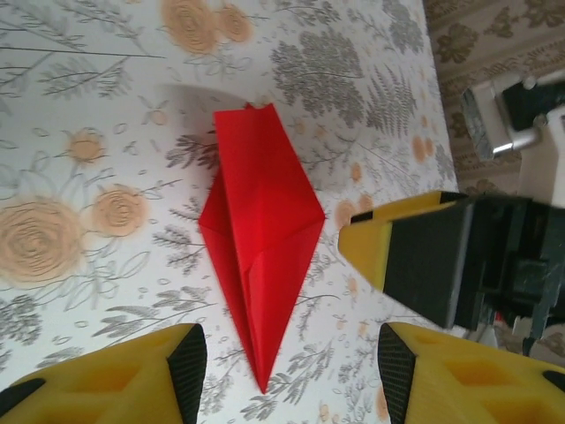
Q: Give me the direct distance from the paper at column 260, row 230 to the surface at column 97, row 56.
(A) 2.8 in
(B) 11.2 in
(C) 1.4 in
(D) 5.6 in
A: D
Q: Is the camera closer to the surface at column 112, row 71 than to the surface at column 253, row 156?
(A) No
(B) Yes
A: B
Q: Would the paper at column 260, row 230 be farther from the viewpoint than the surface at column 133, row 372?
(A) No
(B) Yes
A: B
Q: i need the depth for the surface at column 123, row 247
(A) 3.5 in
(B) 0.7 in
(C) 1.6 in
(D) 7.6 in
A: D
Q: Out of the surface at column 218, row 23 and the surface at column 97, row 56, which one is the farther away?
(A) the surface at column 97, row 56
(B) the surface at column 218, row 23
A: B
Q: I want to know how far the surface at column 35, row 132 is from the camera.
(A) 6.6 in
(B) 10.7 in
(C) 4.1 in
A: A
